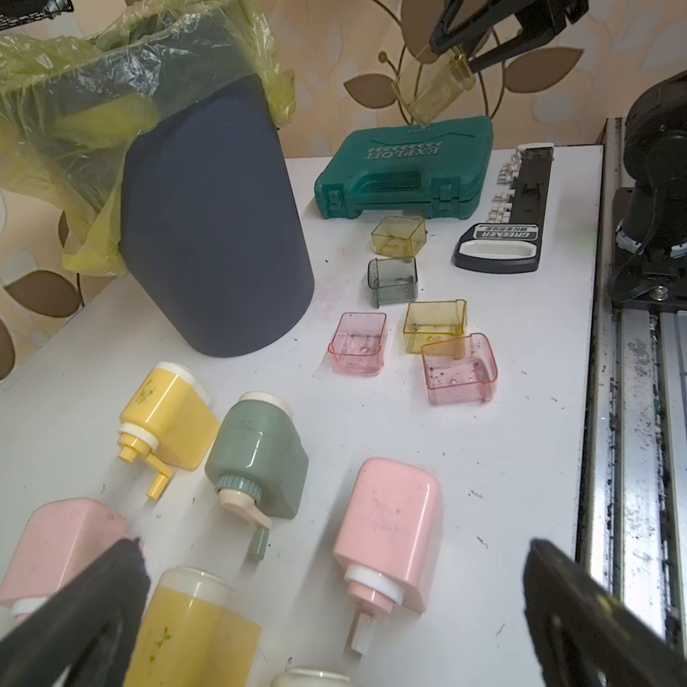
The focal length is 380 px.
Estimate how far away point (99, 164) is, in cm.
28.4
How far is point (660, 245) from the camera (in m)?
0.383
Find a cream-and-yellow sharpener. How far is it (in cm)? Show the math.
Pixel: (169, 430)
Endpoints: (136, 392), (196, 468)
Span in the image = sqrt((196 - 136)^2 + (468 - 392)^2) = 97 px
Actual span ≈ 8.9 cm
Depth = focal length * actual span / span in the image = 380 * 8.9 / 97 = 34.9 cm
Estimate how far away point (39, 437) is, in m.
0.452
